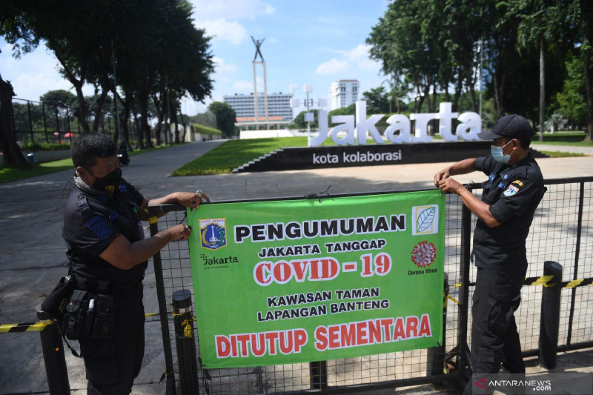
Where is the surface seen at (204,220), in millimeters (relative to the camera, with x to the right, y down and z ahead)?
(-606, 151, 2504)

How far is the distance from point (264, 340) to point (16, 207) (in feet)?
37.5

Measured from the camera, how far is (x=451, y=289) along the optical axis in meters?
4.80

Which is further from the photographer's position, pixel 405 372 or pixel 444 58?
pixel 444 58

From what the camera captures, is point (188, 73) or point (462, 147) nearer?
point (462, 147)

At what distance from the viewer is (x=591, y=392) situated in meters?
2.38

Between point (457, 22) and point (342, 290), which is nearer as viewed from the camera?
point (342, 290)

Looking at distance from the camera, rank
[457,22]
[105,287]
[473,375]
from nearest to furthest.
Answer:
[105,287], [473,375], [457,22]

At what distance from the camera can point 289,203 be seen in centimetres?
252

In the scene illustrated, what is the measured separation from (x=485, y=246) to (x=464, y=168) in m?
0.68

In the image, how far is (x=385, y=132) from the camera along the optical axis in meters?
19.0

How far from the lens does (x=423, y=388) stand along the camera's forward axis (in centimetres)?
295

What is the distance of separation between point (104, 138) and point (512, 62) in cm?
4022

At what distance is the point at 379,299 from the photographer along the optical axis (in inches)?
107

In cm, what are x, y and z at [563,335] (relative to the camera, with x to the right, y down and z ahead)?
(254, 132, 363)

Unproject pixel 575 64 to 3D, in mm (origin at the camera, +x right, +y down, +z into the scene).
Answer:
(29735, -14171, 40531)

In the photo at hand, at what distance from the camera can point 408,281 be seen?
8.95 ft

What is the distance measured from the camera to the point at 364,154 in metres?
18.7

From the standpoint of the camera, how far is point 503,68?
35875mm

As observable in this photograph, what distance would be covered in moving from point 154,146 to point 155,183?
137 feet

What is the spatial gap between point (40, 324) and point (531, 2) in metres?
32.5

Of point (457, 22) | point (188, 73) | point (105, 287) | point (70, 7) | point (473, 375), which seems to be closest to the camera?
point (105, 287)

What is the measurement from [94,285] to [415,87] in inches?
2003
